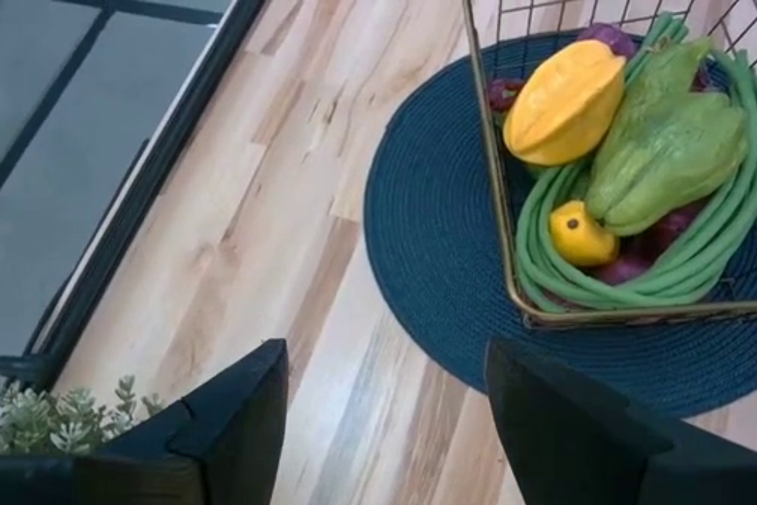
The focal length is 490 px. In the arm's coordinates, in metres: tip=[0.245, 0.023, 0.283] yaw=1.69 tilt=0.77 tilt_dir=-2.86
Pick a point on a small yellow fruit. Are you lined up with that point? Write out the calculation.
Small yellow fruit: at (585, 242)
Where the gripper would land if it went straight down: (417, 450)
Error right in the picture ≈ 0.124 m
Error up in the picture ≈ 0.126 m
Picture right, in the arm's axes = (cos(yaw), sin(yaw)) = (cos(1.69), sin(1.69)) = (-0.119, 0.993)
Picture up, in the arm's axes = (-sin(yaw), cos(yaw)) = (-0.993, -0.119)
Move = error right × picture right + error up × picture up = 0.124 × (-0.119, 0.993) + 0.126 × (-0.993, -0.119) = (-0.140, 0.108) m
New position = tip + move = (0.245, 0.023) + (-0.140, 0.108) = (0.105, 0.131) m
Distance to move = √((-0.140)² + 0.108²) = 0.177 m
Lined up (within 0.02 m)? 0.177 ≥ 0.02, so no
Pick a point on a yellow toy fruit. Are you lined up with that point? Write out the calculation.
Yellow toy fruit: at (562, 113)
Where the gripper would land if it went straight down: (417, 450)
Error right in the picture ≈ 0.119 m
Error up in the picture ≈ 0.214 m
Picture right, in the arm's axes = (cos(yaw), sin(yaw)) = (cos(1.69), sin(1.69)) = (-0.119, 0.993)
Picture up, in the arm's axes = (-sin(yaw), cos(yaw)) = (-0.993, -0.119)
Move = error right × picture right + error up × picture up = 0.119 × (-0.119, 0.993) + 0.214 × (-0.993, -0.119) = (-0.227, 0.093) m
New position = tip + move = (0.245, 0.023) + (-0.227, 0.093) = (0.018, 0.116) m
Distance to move = √((-0.227)² + 0.093²) = 0.245 m
Lined up (within 0.02 m)? 0.245 ≥ 0.02, so no
